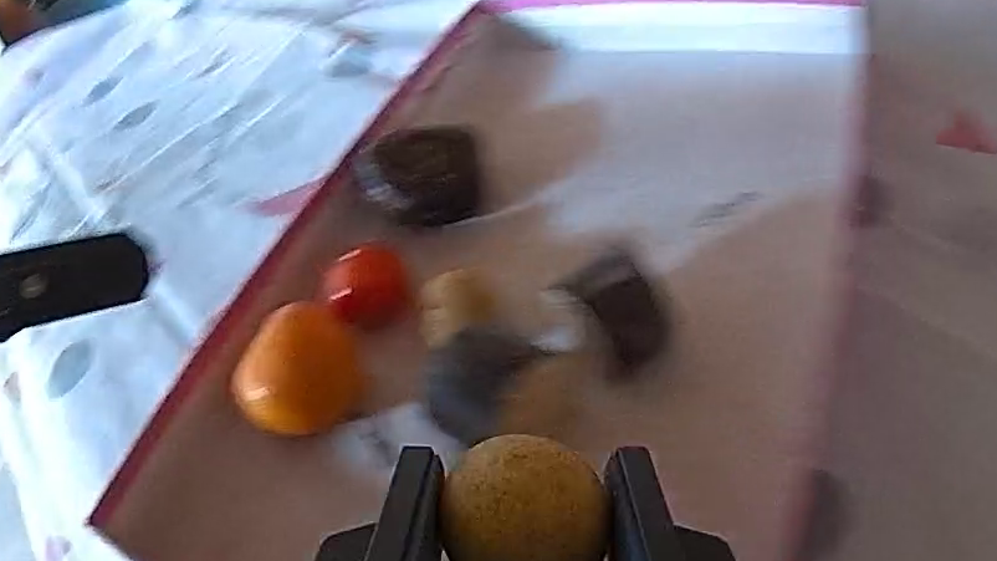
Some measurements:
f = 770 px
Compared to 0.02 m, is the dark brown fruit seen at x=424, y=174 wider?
Yes

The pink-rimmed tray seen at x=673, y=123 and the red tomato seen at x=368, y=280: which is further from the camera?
pink-rimmed tray

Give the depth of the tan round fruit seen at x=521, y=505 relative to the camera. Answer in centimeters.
10

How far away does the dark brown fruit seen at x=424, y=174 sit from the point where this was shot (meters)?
0.28

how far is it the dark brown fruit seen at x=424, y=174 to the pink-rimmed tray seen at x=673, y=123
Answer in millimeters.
101

